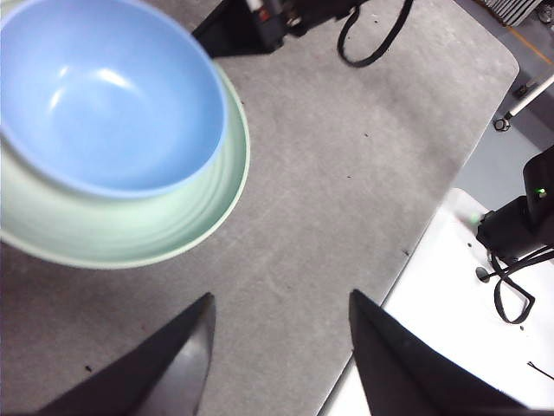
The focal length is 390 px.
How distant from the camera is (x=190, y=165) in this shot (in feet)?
0.933

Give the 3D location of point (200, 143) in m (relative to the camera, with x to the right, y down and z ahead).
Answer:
(-0.061, -0.048, 0.288)

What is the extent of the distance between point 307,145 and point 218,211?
0.194 meters

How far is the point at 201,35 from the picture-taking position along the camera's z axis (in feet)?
1.039

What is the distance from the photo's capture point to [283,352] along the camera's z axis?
1.077 ft

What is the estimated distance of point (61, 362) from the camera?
26.4 cm

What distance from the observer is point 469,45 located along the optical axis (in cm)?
74.8

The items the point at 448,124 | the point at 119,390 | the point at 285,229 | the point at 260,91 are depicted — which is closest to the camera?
the point at 119,390

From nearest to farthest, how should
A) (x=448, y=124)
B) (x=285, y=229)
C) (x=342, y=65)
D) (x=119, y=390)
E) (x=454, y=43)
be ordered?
1. (x=119, y=390)
2. (x=285, y=229)
3. (x=342, y=65)
4. (x=448, y=124)
5. (x=454, y=43)

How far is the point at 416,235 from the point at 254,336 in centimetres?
23.3

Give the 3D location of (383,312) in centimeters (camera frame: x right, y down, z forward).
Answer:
(2.6, 2.8, 10.5)

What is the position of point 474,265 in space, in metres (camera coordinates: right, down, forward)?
(0.225, 0.067, 0.464)

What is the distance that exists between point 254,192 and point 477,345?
280 millimetres

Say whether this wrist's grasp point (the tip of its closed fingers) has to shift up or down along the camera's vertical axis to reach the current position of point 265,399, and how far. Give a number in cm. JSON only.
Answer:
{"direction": "down", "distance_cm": 11.8}

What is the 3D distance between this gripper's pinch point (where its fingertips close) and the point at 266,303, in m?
0.226

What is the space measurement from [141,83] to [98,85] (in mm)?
29

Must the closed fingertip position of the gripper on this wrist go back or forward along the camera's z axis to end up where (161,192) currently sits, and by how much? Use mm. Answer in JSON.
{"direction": "forward", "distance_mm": 146}

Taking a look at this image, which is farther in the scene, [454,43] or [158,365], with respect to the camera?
[454,43]

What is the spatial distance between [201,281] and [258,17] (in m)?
0.213

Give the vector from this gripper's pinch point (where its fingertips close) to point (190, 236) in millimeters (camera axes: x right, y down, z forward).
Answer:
(-68, -10, 159)

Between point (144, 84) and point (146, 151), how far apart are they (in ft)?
0.163

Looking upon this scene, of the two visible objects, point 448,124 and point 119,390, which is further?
point 448,124

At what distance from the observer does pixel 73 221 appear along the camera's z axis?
0.830ft

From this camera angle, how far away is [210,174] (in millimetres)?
306

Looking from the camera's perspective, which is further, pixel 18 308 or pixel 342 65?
pixel 342 65

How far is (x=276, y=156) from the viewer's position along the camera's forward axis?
1.399ft

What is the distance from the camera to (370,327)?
96mm
